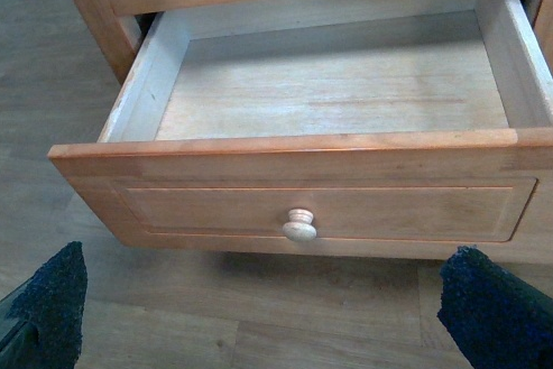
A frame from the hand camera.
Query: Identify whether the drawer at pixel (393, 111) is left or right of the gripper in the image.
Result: Right
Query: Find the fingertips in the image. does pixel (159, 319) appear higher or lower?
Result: Lower
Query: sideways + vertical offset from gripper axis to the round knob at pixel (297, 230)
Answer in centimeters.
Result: 4.4 centimeters to the right / 13.2 centimeters down
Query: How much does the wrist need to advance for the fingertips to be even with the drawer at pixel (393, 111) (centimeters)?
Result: 30.2 centimeters
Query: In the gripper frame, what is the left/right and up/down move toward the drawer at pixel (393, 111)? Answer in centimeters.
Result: 14.8 centimeters to the right / 10.0 centimeters down
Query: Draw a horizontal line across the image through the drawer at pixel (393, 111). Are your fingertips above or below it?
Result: Below
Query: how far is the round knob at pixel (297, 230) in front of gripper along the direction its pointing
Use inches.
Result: 6.7 inches
